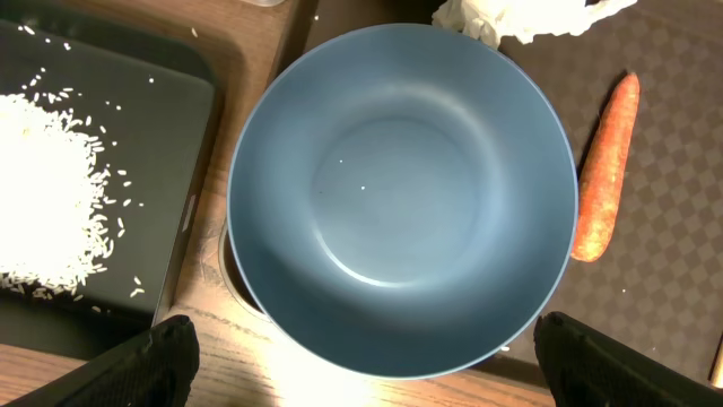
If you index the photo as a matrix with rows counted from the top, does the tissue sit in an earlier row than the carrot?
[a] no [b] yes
[b] yes
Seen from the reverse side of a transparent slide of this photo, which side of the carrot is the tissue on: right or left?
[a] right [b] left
[a] right
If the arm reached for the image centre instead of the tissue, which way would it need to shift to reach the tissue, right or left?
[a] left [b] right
[b] right
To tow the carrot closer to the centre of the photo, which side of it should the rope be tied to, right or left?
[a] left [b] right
[a] left
